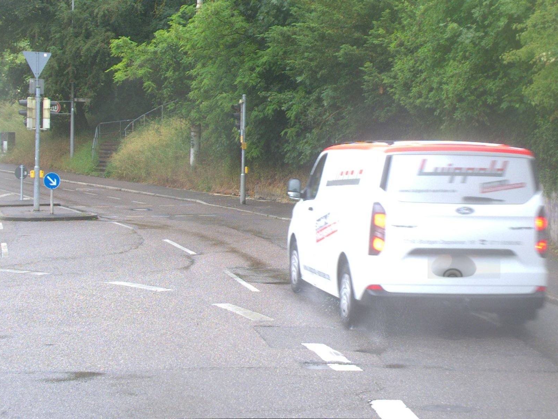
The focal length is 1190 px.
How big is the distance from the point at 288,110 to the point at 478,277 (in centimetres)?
2651

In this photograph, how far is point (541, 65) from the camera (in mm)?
18673

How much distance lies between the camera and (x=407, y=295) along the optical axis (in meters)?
10.9

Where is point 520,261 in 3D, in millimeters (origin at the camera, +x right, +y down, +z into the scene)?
(2226, 476, 11043)

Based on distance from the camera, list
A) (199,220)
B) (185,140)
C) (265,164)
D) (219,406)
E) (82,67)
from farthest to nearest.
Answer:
1. (82,67)
2. (185,140)
3. (265,164)
4. (199,220)
5. (219,406)

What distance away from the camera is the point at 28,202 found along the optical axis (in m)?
35.5

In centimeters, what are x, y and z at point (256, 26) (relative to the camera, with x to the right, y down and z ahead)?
(-69, -552, 3625)

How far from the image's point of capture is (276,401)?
27.6ft

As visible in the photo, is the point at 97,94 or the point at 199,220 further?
the point at 97,94

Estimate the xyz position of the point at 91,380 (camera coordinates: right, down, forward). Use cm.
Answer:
(-146, 132, 931)

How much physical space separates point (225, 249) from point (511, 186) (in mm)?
11929

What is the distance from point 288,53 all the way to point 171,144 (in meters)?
13.0

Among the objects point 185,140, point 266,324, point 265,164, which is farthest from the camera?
point 185,140

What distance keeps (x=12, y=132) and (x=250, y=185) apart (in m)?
27.6

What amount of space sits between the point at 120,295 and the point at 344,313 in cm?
351

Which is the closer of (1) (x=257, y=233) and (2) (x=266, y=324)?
(2) (x=266, y=324)

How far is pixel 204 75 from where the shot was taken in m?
38.7

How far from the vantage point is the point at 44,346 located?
11125 mm

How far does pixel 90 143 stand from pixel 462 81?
35.7 metres

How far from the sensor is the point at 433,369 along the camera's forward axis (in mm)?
10307

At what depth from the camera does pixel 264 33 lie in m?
36.3

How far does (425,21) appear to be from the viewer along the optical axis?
2574cm

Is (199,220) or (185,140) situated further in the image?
(185,140)
